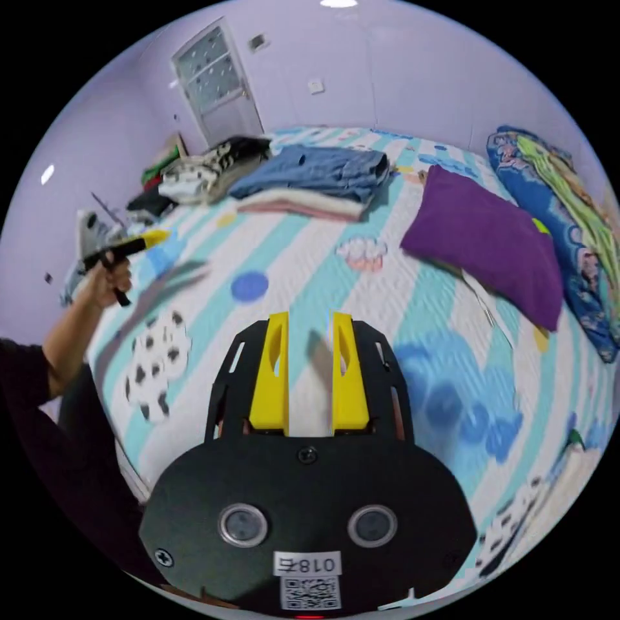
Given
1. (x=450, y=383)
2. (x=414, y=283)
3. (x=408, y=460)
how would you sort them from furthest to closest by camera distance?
(x=414, y=283), (x=450, y=383), (x=408, y=460)

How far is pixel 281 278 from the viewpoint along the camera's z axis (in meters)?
0.313

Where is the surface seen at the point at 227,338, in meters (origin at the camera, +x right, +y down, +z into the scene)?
(-0.134, 0.035, 0.279)

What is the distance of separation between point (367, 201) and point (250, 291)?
1.063 feet

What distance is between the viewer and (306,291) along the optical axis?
29.2cm

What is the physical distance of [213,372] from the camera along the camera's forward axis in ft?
0.839

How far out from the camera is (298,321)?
0.270 metres

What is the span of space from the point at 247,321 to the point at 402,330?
23.5cm

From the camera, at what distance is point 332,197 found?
348mm

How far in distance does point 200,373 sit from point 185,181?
726 millimetres

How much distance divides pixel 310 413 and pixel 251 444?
0.181 metres

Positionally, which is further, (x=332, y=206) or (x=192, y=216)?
(x=192, y=216)

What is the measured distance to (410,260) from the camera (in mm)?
283

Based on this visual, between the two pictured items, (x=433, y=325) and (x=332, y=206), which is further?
(x=332, y=206)

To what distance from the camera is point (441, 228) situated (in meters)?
0.244

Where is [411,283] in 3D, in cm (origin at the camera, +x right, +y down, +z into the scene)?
(16.4, -5.2, 26.5)

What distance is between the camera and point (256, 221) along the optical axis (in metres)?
0.418

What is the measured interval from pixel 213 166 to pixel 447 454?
0.870 m

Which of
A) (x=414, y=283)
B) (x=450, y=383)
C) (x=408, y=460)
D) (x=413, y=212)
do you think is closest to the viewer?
(x=408, y=460)

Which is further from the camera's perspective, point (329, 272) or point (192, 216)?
point (192, 216)

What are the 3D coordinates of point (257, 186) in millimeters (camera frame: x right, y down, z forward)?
(-139, -347, 408)

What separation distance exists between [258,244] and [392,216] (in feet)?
0.977

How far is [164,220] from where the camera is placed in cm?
60.7
